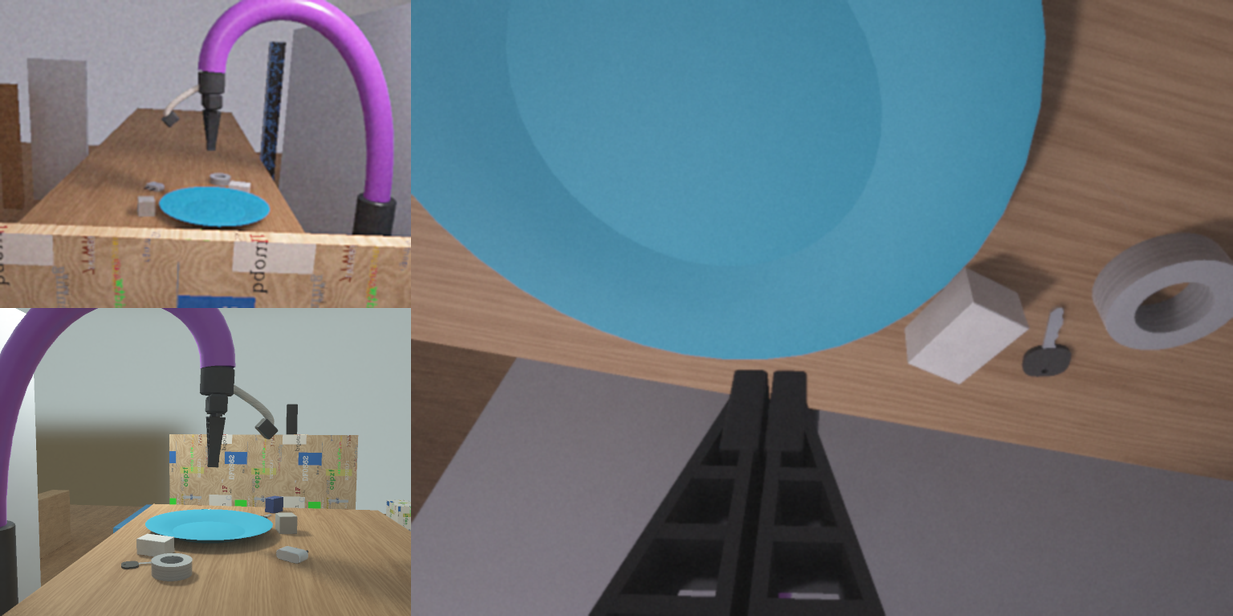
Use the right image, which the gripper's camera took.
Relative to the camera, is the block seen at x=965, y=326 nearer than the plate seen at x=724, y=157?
no

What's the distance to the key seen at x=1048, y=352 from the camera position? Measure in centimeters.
27.2 cm

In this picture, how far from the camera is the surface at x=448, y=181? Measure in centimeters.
20.1 cm

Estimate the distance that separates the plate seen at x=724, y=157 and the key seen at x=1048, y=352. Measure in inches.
7.7 in

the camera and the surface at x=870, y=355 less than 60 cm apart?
yes

